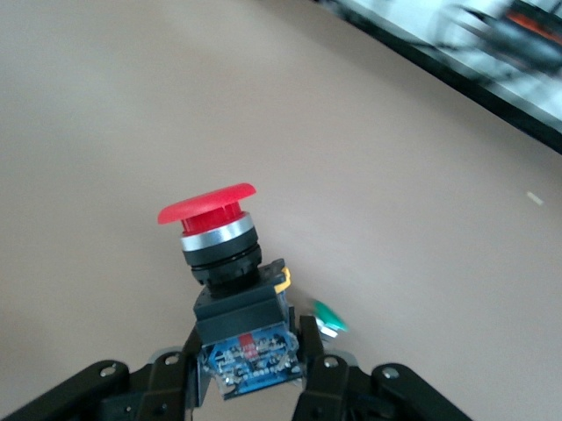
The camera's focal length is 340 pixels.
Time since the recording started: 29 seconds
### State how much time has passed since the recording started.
29 seconds have passed since the recording started.

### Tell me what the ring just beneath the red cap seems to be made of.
It looks like silvery metal.

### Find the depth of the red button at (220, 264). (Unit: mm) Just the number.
122

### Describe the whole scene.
A black two-fingered gripper holds a mushroom-shaped red push button with a dark body and a blue, see-through lower section. A green rounded piece shows behind the gripper, against a plain, pale greyish-beige surface. In the top right corner, a blurry dark object with cables sits on a bright area with a black edge.

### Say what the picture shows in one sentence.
A robot gripper is holding a red mushroom-style push button above a plain, light-coloured surface.

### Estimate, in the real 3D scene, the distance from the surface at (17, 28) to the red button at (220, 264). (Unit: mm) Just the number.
503

